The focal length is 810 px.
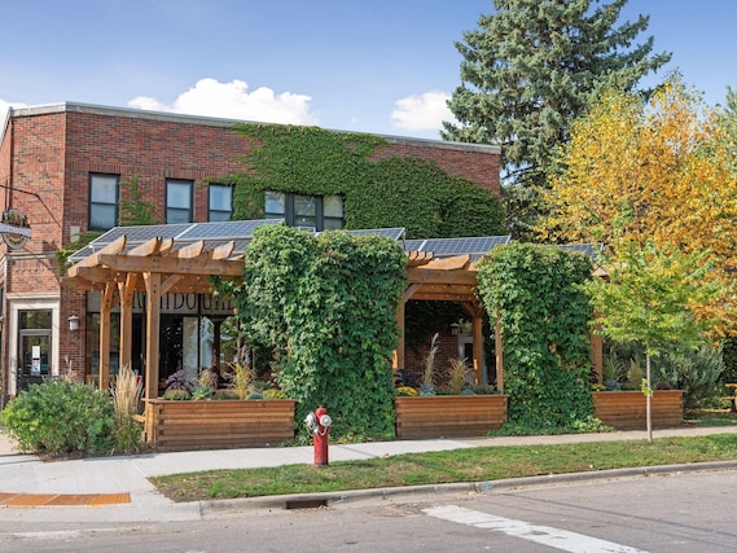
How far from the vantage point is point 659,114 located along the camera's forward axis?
25344 millimetres

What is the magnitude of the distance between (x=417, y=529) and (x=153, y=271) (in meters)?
7.51

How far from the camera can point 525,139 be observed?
3712 centimetres

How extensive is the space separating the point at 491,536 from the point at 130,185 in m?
16.2

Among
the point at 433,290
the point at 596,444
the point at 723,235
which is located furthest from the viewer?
the point at 723,235

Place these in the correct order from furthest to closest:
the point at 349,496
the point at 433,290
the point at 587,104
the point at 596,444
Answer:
1. the point at 587,104
2. the point at 433,290
3. the point at 596,444
4. the point at 349,496

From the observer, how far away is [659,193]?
2405 centimetres

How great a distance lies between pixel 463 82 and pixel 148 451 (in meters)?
30.9

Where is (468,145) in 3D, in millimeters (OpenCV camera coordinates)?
(3136, -4116, 25506)

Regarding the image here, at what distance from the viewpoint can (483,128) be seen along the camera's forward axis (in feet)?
124

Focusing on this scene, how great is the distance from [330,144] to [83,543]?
17.6 meters

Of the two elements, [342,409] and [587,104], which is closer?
[342,409]

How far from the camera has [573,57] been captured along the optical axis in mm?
37761

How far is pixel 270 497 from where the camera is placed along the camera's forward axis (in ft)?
30.4

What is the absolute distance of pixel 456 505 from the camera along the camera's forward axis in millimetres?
9335

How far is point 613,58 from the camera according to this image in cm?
3736

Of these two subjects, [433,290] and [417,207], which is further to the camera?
[417,207]

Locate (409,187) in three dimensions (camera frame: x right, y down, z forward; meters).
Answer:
(1.25, -2.71, 24.51)

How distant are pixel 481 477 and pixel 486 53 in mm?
32305

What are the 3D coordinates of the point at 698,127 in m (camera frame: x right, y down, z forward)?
(9.97, -4.50, 24.63)

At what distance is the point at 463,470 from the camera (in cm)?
1093

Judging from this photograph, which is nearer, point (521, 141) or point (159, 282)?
point (159, 282)

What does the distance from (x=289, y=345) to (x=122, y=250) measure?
128 inches
